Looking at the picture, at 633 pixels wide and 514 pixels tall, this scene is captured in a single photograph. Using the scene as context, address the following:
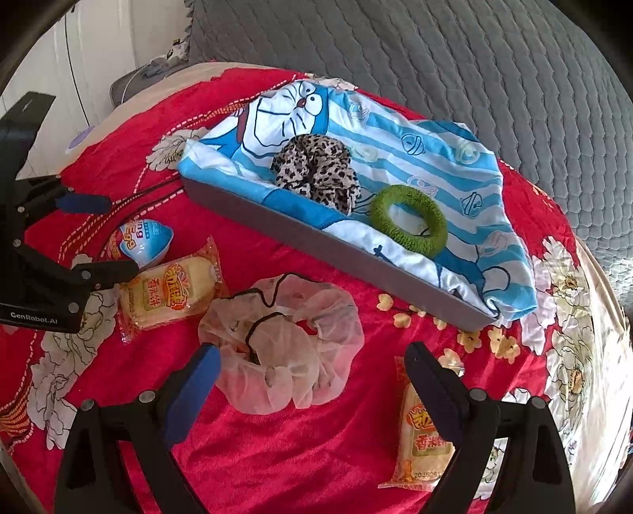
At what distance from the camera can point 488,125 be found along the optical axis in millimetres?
338

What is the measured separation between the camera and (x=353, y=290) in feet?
0.601

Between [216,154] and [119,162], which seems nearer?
[216,154]

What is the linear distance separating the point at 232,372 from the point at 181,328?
6.5 centimetres

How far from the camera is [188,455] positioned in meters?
0.113

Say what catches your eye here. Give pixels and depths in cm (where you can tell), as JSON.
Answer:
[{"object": "grey tray", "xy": [336, 249], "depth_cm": 17.2}, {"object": "sheer pink scrunchie", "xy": [285, 340], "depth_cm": 11.4}, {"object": "leopard scrunchie", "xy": [316, 169], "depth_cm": 21.0}, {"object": "green hair ring", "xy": [408, 223]}, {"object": "grey quilted cover", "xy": [455, 58]}]

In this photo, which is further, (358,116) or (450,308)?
(358,116)

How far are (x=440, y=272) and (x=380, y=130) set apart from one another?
0.223 m

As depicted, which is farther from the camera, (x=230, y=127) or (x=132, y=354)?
(x=230, y=127)

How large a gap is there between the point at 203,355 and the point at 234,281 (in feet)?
0.301

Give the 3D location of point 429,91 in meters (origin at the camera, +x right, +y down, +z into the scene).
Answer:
(0.237, -0.380, 0.349)

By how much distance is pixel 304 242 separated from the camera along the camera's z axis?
0.595 feet

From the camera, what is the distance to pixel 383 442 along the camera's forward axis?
130 mm

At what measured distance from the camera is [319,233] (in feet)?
0.537

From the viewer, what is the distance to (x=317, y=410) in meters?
0.140

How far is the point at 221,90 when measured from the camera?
298 millimetres

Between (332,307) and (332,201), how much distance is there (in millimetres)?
94

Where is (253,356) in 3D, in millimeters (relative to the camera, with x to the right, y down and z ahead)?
(-33, 43, 122)
